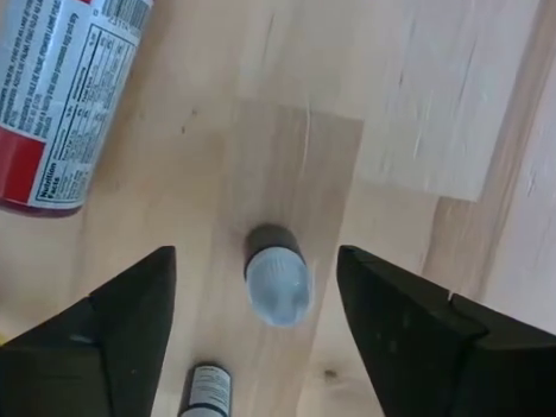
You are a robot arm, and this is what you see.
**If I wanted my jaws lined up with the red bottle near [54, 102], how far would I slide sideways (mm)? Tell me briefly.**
Maybe 55 millimeters to the left.

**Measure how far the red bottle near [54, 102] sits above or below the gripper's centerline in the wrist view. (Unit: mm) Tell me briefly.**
Target offset 45 millimeters up.

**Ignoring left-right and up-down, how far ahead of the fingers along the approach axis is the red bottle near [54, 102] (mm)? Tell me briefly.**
The red bottle near [54, 102]: 6 millimeters.

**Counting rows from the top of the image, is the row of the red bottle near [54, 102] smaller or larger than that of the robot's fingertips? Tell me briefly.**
The row number is smaller for the red bottle near [54, 102].

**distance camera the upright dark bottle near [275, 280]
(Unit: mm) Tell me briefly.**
That's 100 millimeters.

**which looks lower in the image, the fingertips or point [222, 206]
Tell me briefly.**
In the image, the fingertips appear lower than point [222, 206].

